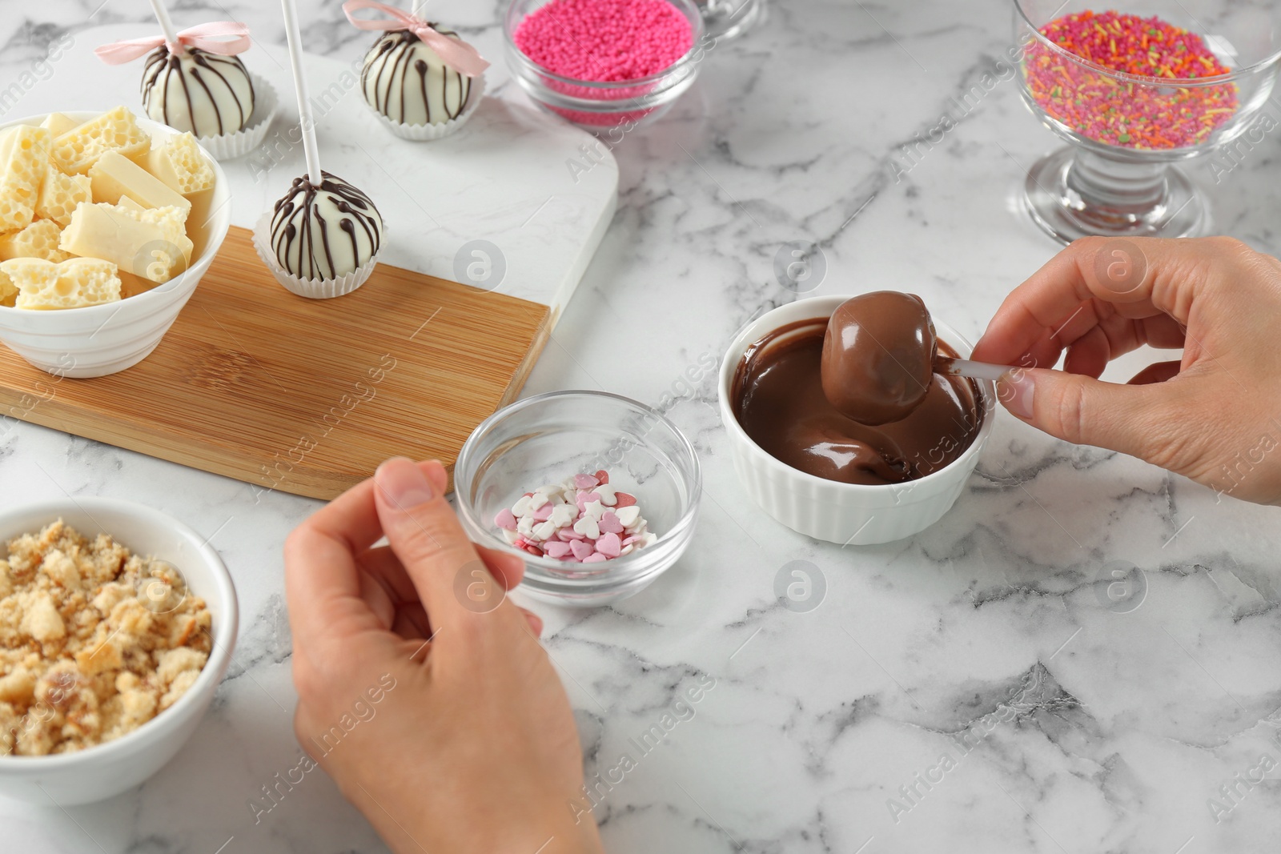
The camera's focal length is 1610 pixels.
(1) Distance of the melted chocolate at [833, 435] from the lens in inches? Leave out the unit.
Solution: 21.3
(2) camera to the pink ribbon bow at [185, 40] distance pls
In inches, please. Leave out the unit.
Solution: 24.9
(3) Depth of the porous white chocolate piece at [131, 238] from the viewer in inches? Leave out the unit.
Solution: 20.9
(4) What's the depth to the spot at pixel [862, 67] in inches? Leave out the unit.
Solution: 28.9
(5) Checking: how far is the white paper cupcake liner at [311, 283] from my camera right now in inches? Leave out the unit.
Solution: 23.3
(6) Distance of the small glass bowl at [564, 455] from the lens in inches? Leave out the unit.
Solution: 22.5
